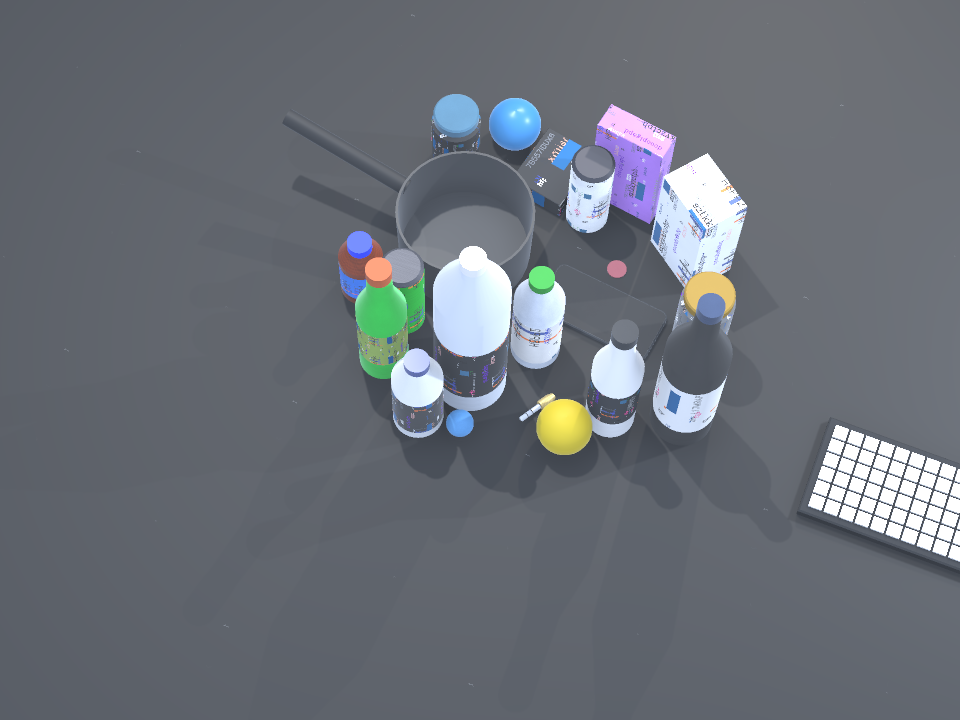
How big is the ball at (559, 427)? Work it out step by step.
Physical size ≈ 6.6 cm
Edges: (536, 427), (592, 427)
Size in pixels = 592 - 536 = 56 px
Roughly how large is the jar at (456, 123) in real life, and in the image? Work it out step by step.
Physical size ≈ 7.0 cm
Edges: (456, 94), (456, 151)
Size in pixels = 151 - 94 = 57 px
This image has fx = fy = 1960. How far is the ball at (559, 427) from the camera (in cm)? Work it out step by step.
Depth = focal length × physical size / size in pixels = 1960 × 6.6 / 56 = 231.0 cm
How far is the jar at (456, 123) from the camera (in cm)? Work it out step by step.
Depth = focal length × physical size / size in pixels = 1960 × 7.0 / 57 = 240.7 cm
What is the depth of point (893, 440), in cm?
234.9
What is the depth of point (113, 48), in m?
2.582
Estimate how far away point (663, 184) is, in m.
2.340
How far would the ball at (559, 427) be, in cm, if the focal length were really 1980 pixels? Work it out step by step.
Depth = focal length × physical size / size in pixels = 1980 × 6.6 / 56 = 233.4 cm
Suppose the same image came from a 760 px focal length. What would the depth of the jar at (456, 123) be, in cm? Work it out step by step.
Depth = focal length × physical size / size in pixels = 760 × 7.0 / 57 = 93.3 cm
